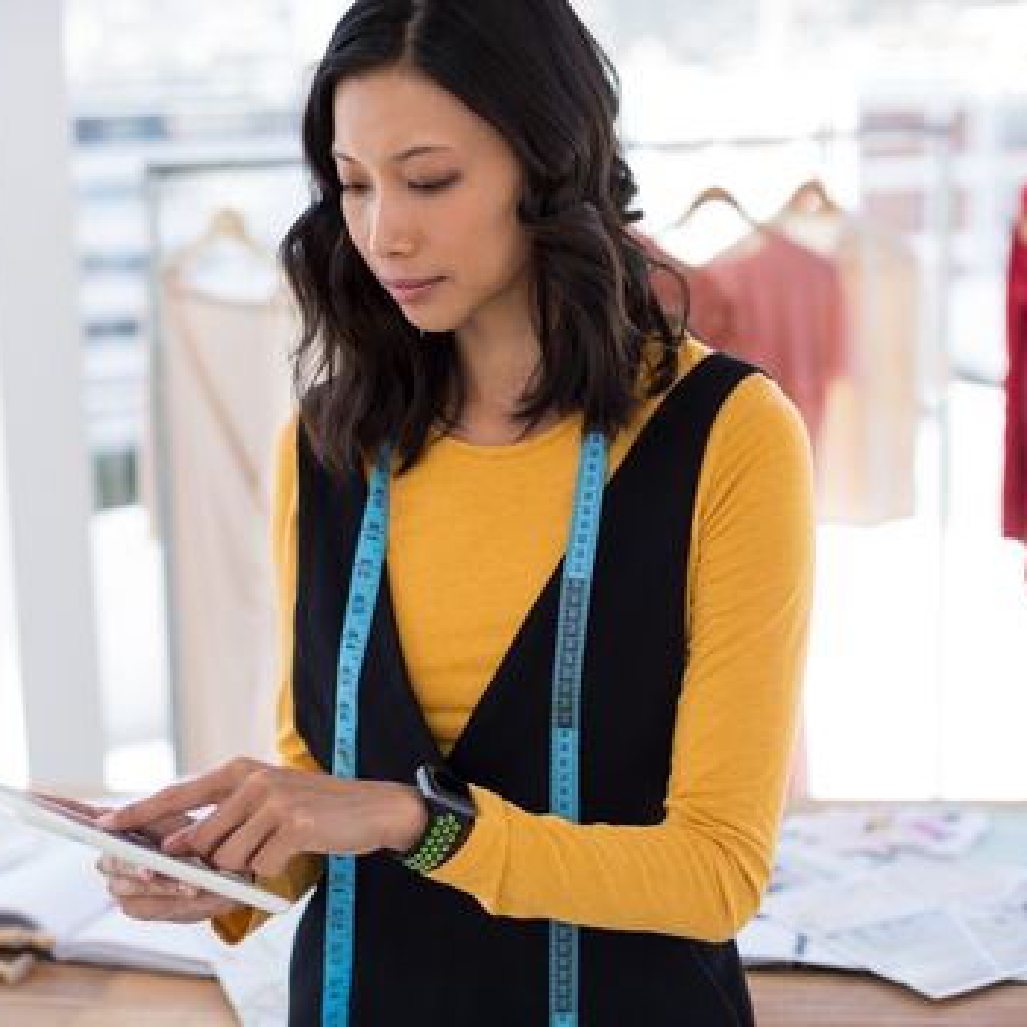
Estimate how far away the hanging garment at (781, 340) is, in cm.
303.5
